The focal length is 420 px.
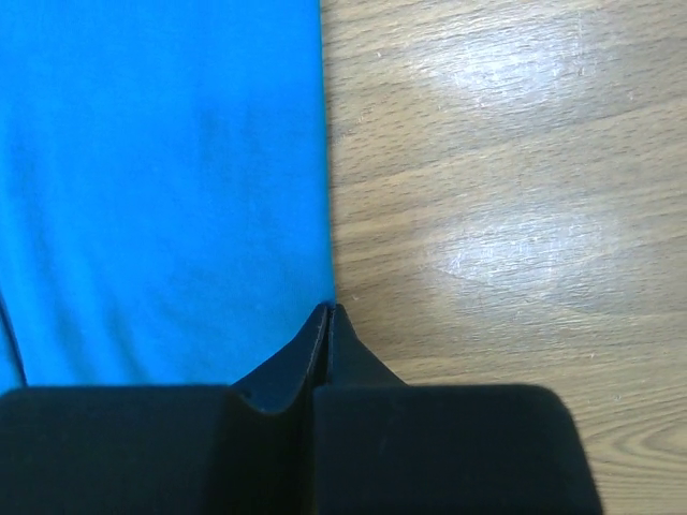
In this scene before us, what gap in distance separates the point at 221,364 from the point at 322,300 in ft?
0.161

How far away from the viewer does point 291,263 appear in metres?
0.146

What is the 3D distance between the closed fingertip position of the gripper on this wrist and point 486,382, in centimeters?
6.6

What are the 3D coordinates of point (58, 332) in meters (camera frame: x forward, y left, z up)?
(0.161, 0.112, -0.028)

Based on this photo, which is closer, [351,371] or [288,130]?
[351,371]

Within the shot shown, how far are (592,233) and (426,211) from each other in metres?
0.055

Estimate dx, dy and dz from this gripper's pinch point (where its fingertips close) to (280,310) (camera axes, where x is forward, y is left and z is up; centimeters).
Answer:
(0.5, 1.8, 0.1)

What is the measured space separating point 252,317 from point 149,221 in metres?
0.049

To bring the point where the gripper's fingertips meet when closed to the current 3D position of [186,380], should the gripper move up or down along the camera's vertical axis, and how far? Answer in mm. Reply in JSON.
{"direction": "down", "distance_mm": 28}

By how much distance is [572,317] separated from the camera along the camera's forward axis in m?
0.148

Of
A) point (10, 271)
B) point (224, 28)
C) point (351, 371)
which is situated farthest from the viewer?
point (10, 271)

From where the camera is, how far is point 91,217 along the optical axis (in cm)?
14.7

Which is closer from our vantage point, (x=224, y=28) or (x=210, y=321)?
(x=224, y=28)

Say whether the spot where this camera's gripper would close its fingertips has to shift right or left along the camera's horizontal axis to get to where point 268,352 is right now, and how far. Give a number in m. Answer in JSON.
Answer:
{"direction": "left", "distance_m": 0.023}

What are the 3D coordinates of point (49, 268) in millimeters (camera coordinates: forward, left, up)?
(154, 110, -3)

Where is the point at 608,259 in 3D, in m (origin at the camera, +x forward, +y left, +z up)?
(0.141, -0.088, 0.000)

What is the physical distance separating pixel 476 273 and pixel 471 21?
3.08 inches

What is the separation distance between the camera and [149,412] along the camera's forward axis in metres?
0.033

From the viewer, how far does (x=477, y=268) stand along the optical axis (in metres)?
0.145

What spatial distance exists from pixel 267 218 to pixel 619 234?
0.117 m

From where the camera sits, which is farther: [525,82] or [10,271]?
[10,271]

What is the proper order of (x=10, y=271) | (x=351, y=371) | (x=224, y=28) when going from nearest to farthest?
(x=351, y=371) → (x=224, y=28) → (x=10, y=271)

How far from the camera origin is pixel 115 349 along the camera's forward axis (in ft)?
0.535

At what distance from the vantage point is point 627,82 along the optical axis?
0.124 metres

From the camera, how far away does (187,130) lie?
13.5 cm

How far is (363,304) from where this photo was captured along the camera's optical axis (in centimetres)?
15.2

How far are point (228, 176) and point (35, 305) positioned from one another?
0.092m
